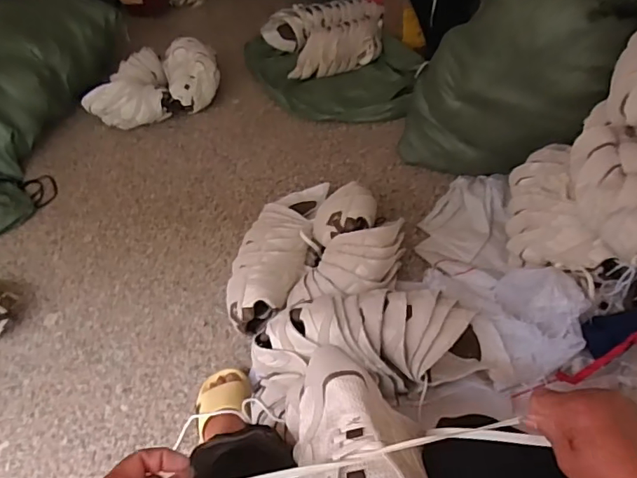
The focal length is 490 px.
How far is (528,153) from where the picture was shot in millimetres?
1146

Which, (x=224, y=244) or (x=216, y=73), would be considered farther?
(x=216, y=73)

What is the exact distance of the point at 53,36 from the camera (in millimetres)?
1572

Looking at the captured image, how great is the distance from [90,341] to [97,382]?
10.6 cm

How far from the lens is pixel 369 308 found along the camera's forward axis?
85.7 centimetres

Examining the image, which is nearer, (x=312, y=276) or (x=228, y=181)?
(x=312, y=276)

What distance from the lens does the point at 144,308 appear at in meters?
1.110

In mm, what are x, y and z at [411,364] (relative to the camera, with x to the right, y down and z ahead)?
(159, 214, 844)

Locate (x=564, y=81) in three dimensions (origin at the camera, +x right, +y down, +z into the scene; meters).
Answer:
(0.451, -0.288, 0.900)

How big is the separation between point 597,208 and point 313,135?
2.945ft

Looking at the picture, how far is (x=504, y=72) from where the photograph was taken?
3.161ft

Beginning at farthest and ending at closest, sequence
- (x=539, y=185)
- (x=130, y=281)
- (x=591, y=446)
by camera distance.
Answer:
1. (x=130, y=281)
2. (x=539, y=185)
3. (x=591, y=446)

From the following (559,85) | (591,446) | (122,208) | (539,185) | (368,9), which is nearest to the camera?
(591,446)

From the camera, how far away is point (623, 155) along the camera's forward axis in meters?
0.796

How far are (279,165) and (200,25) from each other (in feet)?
3.456

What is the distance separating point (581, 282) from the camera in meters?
0.930

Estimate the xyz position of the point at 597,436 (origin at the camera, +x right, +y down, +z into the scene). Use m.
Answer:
(0.198, 0.140, 0.351)

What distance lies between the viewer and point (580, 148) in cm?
83.5

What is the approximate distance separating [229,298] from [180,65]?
938 millimetres

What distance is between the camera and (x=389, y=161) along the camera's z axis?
1413mm

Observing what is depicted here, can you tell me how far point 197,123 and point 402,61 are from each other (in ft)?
2.397

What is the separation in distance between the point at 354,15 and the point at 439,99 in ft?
2.784

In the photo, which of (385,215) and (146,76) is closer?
(385,215)
